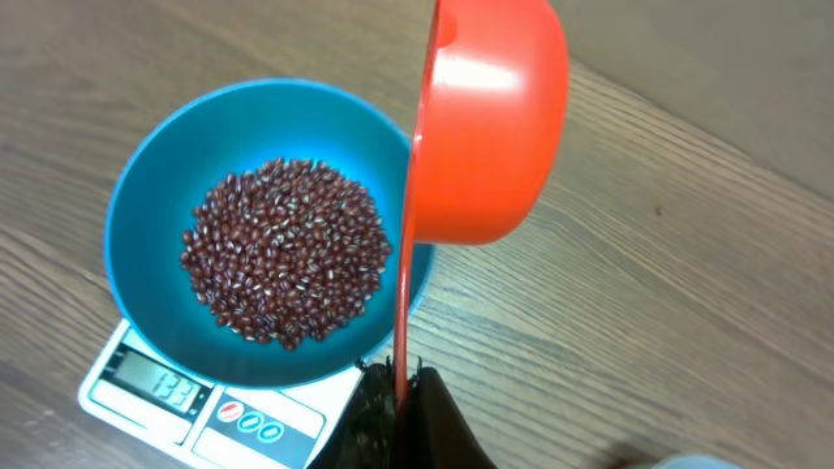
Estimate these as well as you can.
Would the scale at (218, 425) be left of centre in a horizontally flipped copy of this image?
no
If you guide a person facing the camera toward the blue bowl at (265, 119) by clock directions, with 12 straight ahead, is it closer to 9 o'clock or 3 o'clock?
3 o'clock
